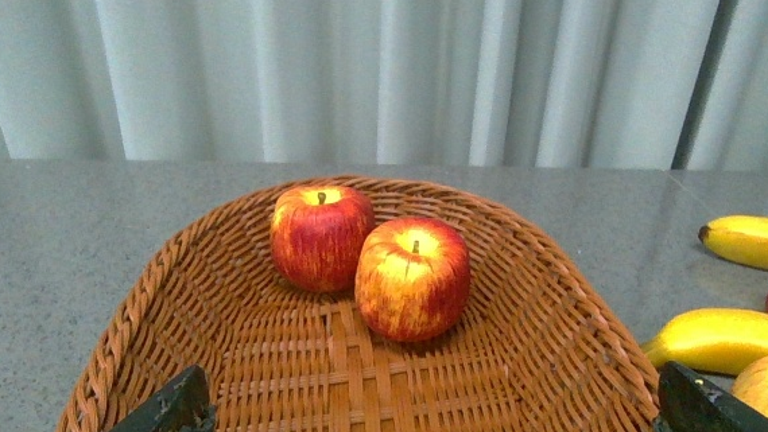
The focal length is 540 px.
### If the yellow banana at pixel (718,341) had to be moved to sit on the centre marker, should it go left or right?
Left.

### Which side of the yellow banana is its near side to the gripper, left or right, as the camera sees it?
Left.

